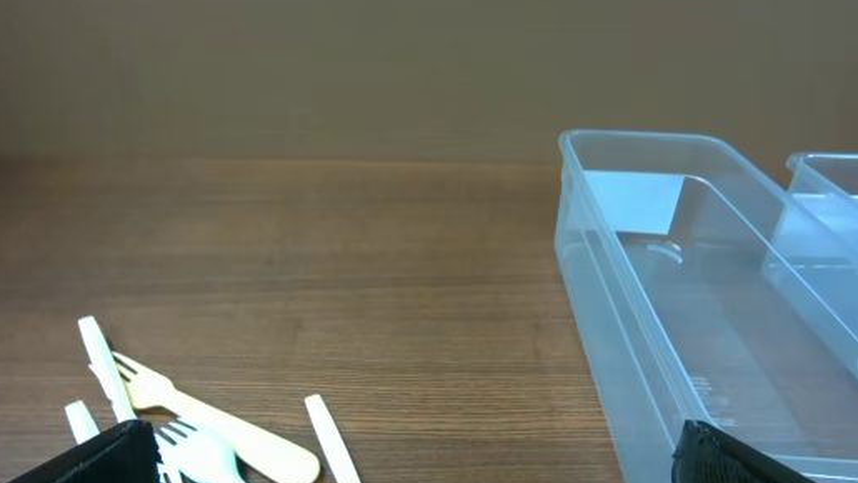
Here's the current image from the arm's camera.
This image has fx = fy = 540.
What side-to-side motion aligns the claw with the white fork at (205, 457) in mm?
Left: 105 mm
how far in front of the tool tip is the white fork at (205, 457), along the approach
(Unit: mm)
125 mm
Up or down, in the image from the gripper's camera, to point the fingers at the white fork at (205, 457)?
Down
